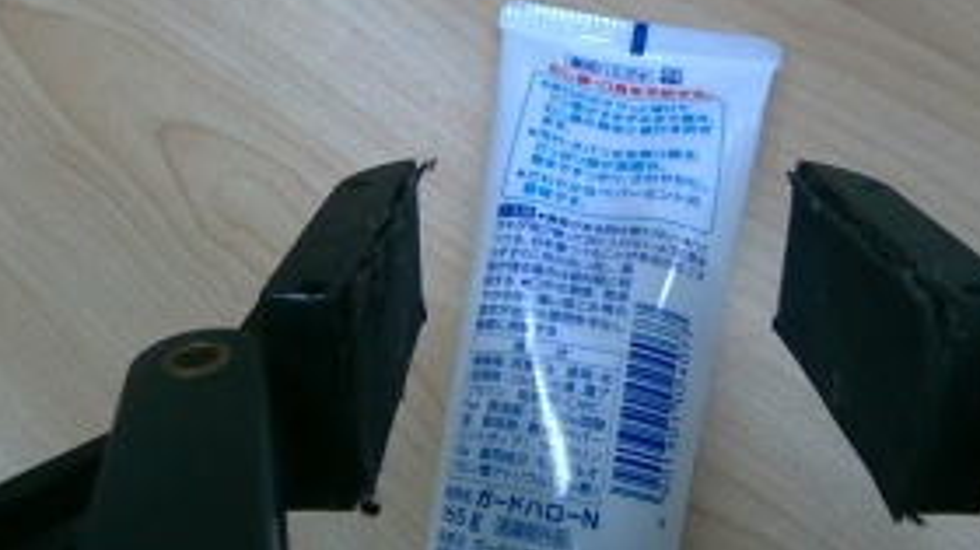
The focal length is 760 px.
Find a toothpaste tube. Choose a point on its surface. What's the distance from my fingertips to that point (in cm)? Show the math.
Where the fingertips would meet: pixel (598, 212), depth ≈ 11.2 cm
Toothpaste tube: pixel (628, 96), depth ≈ 16.1 cm
Forward = object depth - fingertip depth = 16.1 - 11.2 = 4.9 cm
Right of the fingertips ≈ 1.0 cm
Down from the fingertips ≈ -2.1 cm
Distance = √(forward² + right² + down²) = √(4.9² + 1.0² + (-2.1)²) = 5.4 cm
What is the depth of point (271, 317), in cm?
6.9
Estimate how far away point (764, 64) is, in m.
0.163
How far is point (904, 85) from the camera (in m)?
0.170
